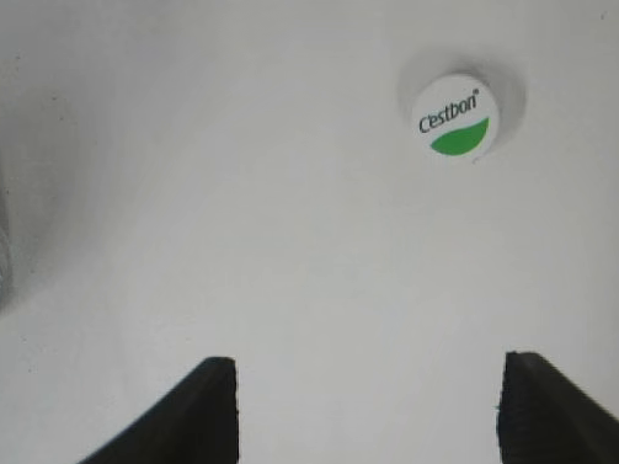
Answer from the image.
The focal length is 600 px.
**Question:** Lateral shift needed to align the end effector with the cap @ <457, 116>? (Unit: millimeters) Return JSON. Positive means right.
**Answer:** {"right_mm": 32}

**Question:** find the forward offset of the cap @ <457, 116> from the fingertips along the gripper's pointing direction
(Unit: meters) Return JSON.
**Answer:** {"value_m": 0.109}

